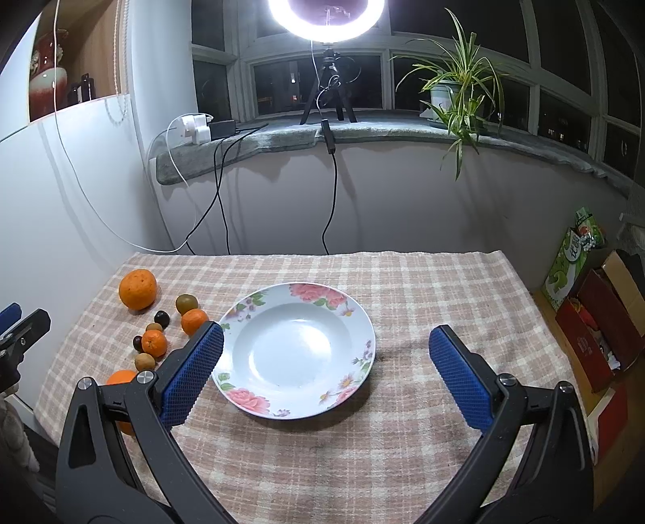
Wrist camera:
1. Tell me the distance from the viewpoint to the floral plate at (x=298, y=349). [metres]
That's 0.266 m.
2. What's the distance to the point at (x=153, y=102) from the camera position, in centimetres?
Looks like 46.6 cm.
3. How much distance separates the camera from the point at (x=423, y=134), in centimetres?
It's about 41.9 cm away.
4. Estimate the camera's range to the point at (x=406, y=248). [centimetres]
It's 57.7 cm away.
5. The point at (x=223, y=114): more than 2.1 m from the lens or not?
No.
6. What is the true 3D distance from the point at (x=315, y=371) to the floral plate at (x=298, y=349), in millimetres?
Estimated: 36 mm.
